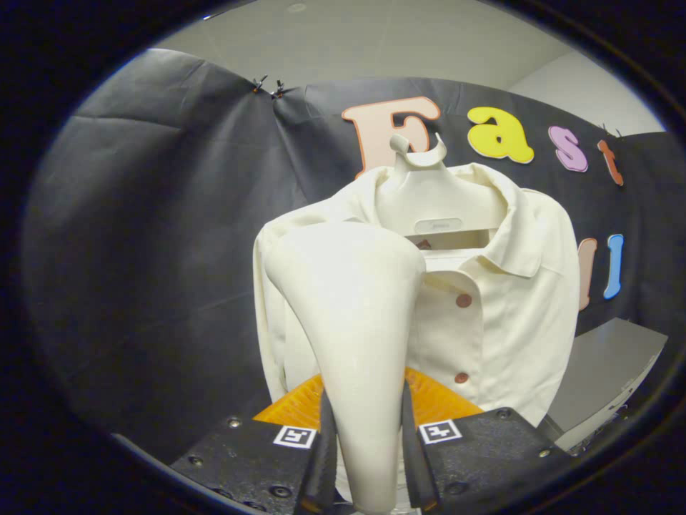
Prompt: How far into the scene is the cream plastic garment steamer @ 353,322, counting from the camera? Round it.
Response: It's roughly 0.10 metres from the lens.

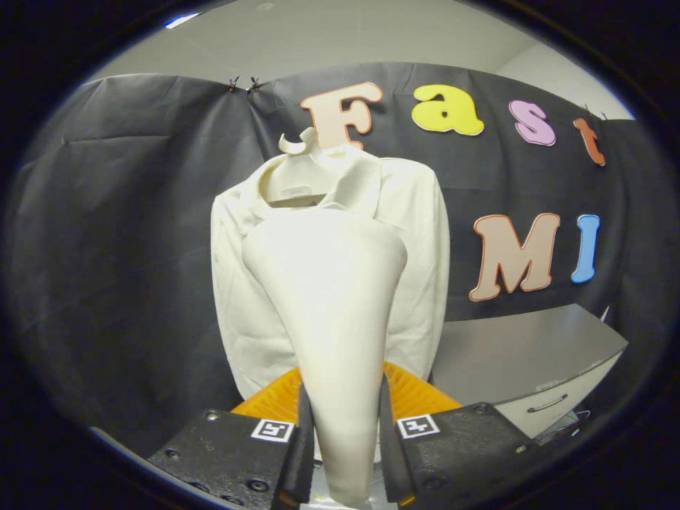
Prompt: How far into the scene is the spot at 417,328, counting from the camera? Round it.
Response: It's roughly 0.30 metres from the lens.

